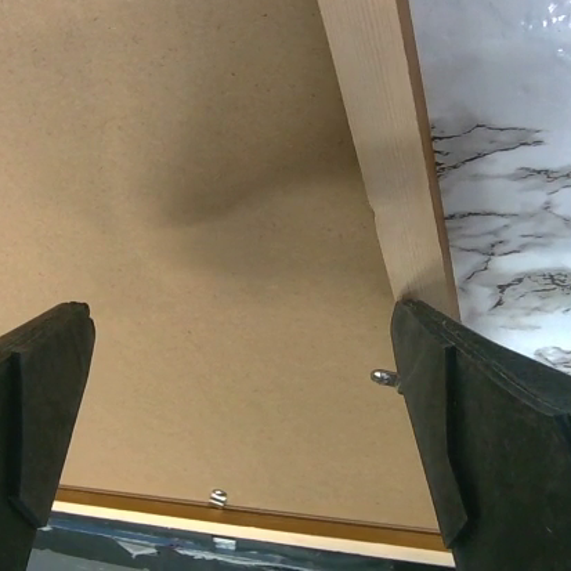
the brown backing board located at (80, 104) left-right offset = Left by 0.05 m.
the small metal clip located at (219, 498) left-right offset = Left by 0.02 m.
the brown backing board located at (80, 104) depth (from camera) = 0.16 m.
